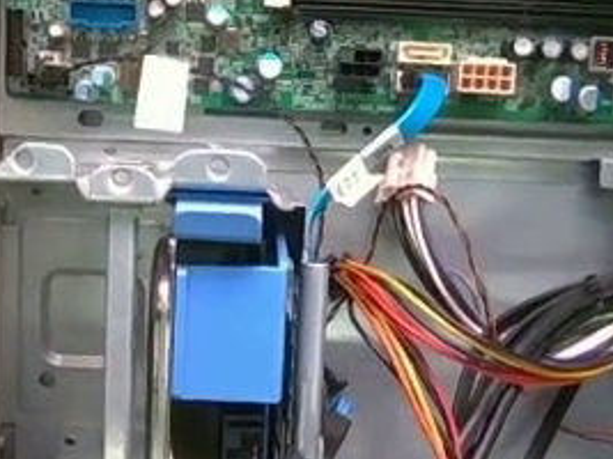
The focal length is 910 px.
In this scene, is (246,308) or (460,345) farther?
(460,345)

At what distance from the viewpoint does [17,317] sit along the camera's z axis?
333mm

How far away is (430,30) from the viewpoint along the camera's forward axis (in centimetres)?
31.8

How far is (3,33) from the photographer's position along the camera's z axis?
312mm

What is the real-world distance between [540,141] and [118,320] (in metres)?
0.205

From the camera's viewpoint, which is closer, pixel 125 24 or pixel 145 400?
pixel 145 400

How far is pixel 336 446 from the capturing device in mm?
325

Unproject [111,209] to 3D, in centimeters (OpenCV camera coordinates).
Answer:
(-3.8, -0.4, 17.6)

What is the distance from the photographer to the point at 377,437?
0.346 meters

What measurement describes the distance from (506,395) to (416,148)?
0.090 metres

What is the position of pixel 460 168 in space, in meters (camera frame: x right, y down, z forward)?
(0.055, -0.022, 0.336)

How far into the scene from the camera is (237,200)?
174 mm

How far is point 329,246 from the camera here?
332 millimetres

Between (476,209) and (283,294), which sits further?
(476,209)

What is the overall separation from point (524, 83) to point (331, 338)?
4.49 inches

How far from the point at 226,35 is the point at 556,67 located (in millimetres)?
115

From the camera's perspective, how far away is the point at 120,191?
17.1 cm
